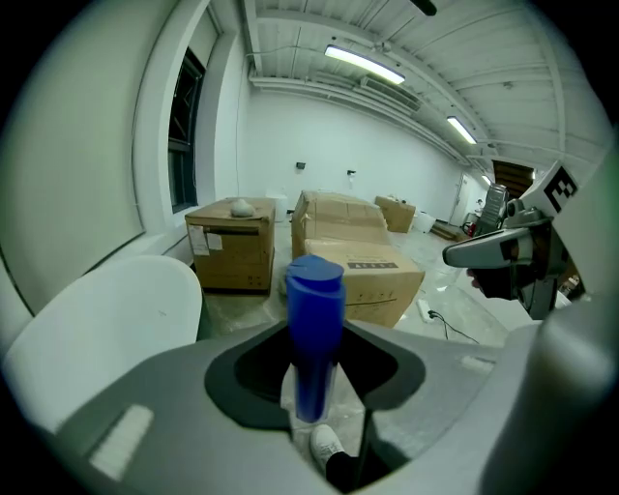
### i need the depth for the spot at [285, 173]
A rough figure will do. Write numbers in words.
two hundred fifty-one centimetres

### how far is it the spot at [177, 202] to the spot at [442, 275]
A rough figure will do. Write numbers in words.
three hundred fifteen centimetres

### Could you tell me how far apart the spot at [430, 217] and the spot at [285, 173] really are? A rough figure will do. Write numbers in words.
three hundred seventy-seven centimetres

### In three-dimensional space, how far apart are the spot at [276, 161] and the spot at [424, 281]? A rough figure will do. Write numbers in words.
two hundred eighty-seven centimetres

